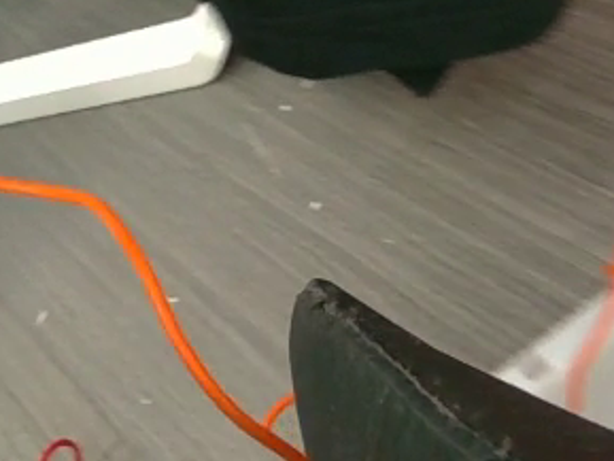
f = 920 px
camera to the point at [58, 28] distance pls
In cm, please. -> 51.3 centimeters.
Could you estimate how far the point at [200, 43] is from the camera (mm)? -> 431 millimeters.
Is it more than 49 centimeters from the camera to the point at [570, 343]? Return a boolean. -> False
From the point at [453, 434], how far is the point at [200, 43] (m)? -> 0.363 meters.
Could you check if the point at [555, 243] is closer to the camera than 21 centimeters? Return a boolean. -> False
